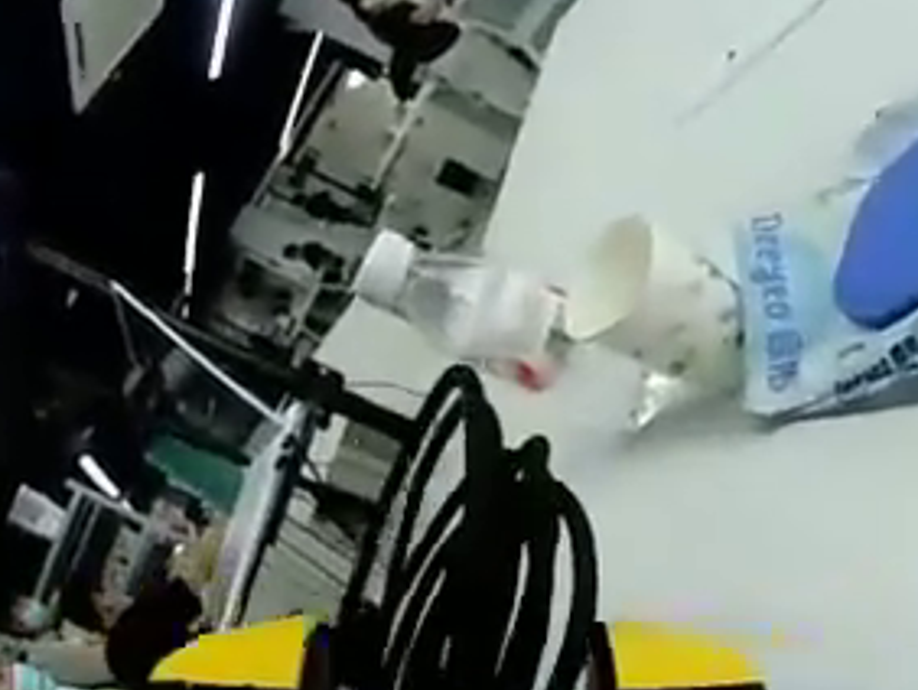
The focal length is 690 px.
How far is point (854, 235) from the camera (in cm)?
24.9
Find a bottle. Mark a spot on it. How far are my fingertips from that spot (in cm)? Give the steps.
Where the fingertips would meet: at (497, 596), depth ≈ 12.8 cm
Bottle: at (489, 317), depth ≈ 34.1 cm
Forward = object depth − fingertip depth = 34.1 − 12.8 = 21.3 cm
Right of the fingertips ≈ 1.3 cm
Down from the fingertips ≈ -5.5 cm
Straight-line distance = √(forward² + right² + down²) = √(21.3² + 1.3² + (-5.5)²) = 22.0 cm
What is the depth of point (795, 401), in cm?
25.5
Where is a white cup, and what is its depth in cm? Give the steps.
Location: (649, 301)
Edge pixels: (643, 364), (689, 249)
Apparent size = √((689 − 643)² + (364 − 249)²) = 124 px
True size ≈ 5.4 cm
Depth = focal length × true size / apparent size = 690 × 5.4 / 124 = 30.0 cm
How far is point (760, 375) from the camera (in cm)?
27.3
